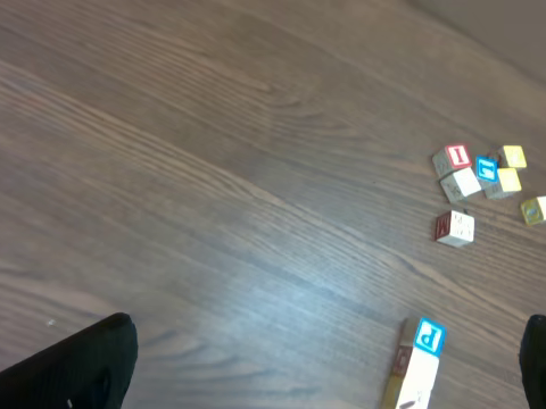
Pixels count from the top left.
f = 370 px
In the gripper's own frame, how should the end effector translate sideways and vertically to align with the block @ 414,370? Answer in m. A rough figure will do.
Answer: 0.09 metres to the right, 0.22 metres down
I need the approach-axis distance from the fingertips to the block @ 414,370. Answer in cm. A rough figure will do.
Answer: 17 centimetres
